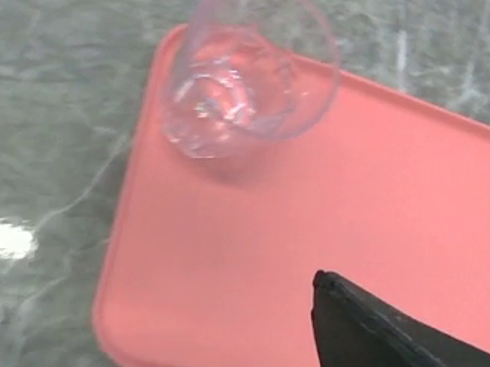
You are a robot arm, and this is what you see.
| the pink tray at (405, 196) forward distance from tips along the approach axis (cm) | 19.1 |
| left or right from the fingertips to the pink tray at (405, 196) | right |
